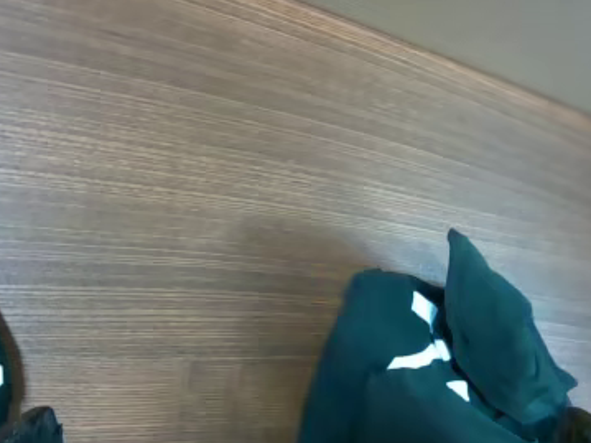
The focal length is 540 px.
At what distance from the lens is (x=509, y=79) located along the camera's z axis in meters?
0.529

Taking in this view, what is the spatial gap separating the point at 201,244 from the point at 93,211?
71 millimetres

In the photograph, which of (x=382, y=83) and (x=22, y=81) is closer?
(x=22, y=81)

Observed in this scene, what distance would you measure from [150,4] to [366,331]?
271 mm

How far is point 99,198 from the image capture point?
33.8cm

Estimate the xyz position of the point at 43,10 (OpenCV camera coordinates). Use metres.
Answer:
(-0.159, -0.133, 0.346)

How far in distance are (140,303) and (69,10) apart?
195 millimetres

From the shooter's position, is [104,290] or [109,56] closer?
[104,290]

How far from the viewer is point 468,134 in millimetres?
493

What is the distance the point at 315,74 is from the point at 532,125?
0.249m

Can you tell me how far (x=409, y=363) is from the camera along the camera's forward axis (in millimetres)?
351

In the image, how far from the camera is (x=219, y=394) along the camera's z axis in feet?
1.136

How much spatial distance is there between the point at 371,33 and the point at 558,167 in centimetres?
24.5

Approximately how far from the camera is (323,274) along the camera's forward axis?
39.8 cm

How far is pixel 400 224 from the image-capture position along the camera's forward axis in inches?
17.25

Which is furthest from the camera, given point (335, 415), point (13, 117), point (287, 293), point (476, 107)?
point (476, 107)

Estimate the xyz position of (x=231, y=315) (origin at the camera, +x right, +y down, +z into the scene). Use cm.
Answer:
(-4.3, 6.4, 36.0)

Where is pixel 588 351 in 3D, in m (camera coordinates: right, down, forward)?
(0.291, 0.129, 0.513)

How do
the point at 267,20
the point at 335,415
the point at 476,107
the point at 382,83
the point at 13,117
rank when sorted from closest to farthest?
the point at 13,117 < the point at 335,415 < the point at 267,20 < the point at 382,83 < the point at 476,107

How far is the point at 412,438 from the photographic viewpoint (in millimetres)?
316

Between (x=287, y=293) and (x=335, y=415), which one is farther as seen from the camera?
(x=287, y=293)

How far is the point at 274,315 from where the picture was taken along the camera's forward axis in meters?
0.374

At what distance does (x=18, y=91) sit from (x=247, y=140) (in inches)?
5.82
